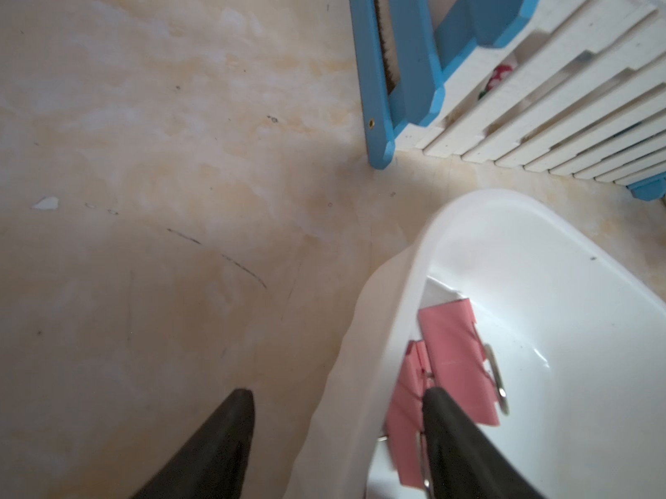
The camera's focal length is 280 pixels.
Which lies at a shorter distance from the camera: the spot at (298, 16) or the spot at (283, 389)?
the spot at (283, 389)
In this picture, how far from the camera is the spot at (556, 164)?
8.4 inches
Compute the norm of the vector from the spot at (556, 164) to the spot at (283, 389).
9.6 inches
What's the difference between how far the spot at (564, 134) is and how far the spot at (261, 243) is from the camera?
1.8 inches
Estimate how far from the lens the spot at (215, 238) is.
4.9 inches
